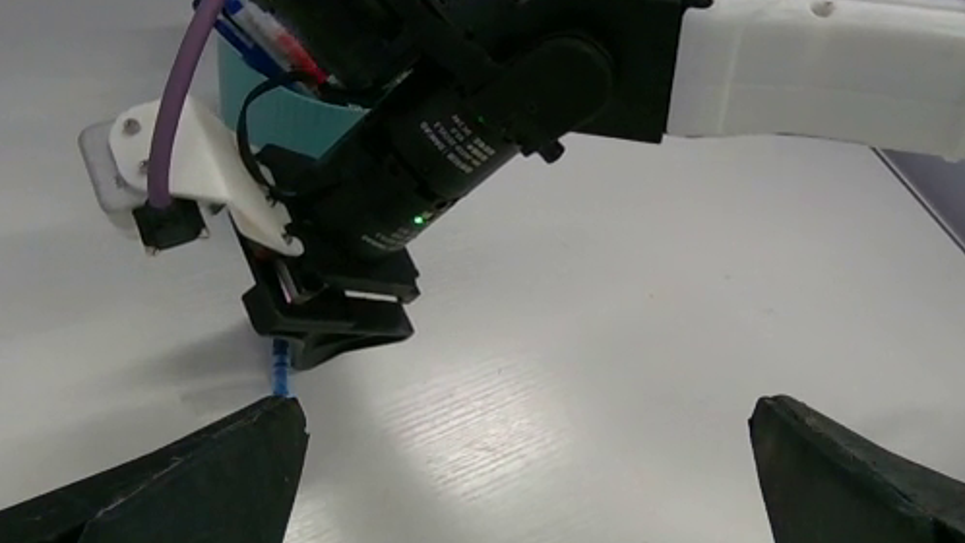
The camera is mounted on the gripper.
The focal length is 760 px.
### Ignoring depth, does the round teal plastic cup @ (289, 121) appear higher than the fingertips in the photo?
Yes.

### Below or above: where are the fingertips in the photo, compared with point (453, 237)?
The fingertips appear below point (453, 237) in the photo.

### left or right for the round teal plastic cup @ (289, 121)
The answer is left.

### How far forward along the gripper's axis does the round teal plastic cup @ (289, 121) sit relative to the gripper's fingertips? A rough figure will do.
The round teal plastic cup @ (289, 121) is 30 centimeters ahead.

